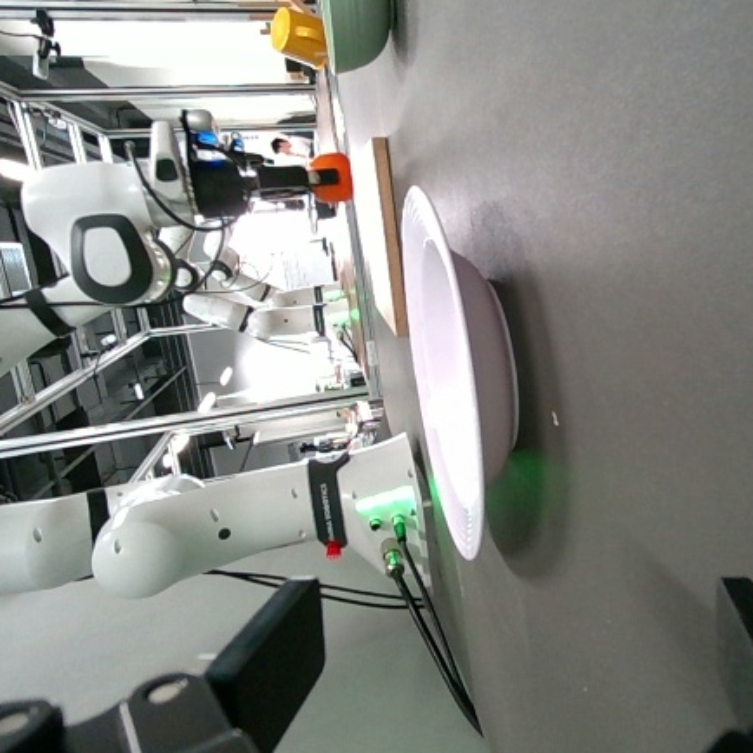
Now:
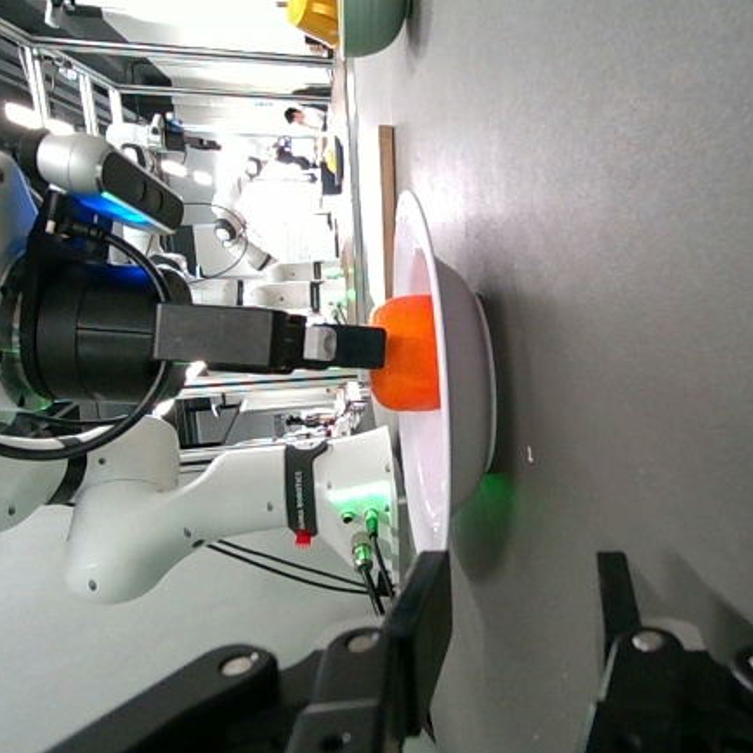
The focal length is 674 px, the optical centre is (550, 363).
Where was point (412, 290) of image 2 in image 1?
[425, 282]
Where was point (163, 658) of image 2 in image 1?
hidden
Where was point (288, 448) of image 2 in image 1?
[311, 462]
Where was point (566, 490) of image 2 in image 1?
[596, 445]
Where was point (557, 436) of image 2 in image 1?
[582, 396]
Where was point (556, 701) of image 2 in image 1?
[604, 653]
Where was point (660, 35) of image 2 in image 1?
out of view
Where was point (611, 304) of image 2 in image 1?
[624, 257]
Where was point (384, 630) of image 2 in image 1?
on the gripper
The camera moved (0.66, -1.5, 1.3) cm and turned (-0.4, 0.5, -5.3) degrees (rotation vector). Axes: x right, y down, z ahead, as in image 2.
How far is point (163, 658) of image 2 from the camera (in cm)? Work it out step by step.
Same point in image 1: hidden, so can't triangulate
Estimated depth ≈ 87.3 cm
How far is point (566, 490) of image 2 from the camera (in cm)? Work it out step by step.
Same point in image 1: (596, 445)
Lens distortion: small
With the camera's turn undone = (596, 445) rotated by (0.4, -0.5, 5.3) degrees = (583, 444)
Disparity in y = 444 - 490 = -46 px
Pixels from centre = 444 - 363 = 81 px
Depth = (focal length · move down - pixels from centre · move ahead) / disparity = (674 · (-1.5) - 81 · 1.3) / (-46) = (-1011 - 105.3) / (-46) = -1116.3 / (-46) = 24.3 cm
